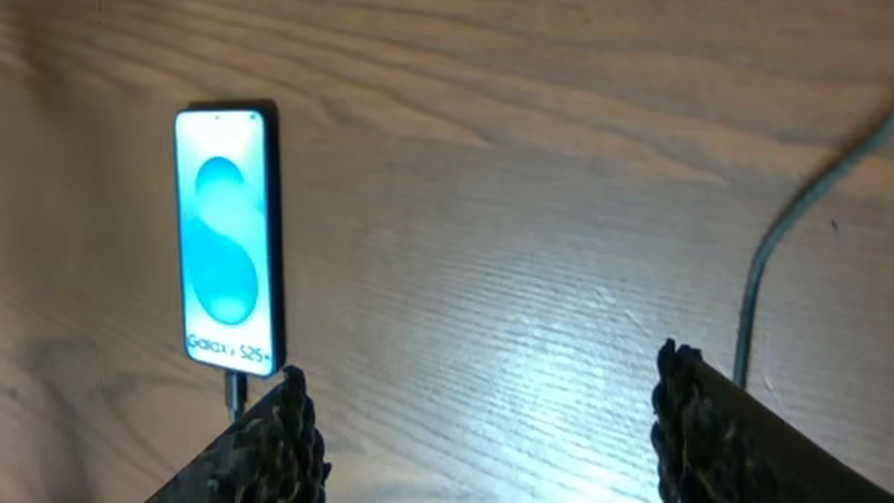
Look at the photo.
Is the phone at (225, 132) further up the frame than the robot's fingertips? yes
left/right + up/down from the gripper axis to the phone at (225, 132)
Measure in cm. left by 14.0 cm, then down by 5.1 cm
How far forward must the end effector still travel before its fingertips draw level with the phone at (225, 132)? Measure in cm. 27.2 cm
